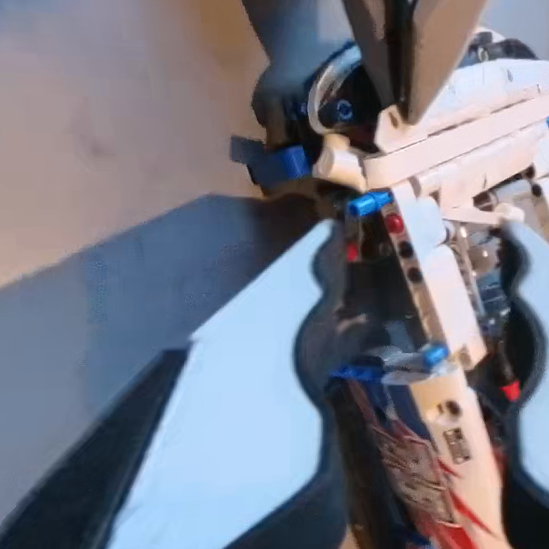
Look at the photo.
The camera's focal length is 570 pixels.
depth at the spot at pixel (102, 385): 161 mm
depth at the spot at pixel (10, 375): 152 mm
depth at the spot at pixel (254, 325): 102 mm
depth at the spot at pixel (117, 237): 163 mm
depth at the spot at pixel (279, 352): 95 mm
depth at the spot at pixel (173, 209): 170 mm
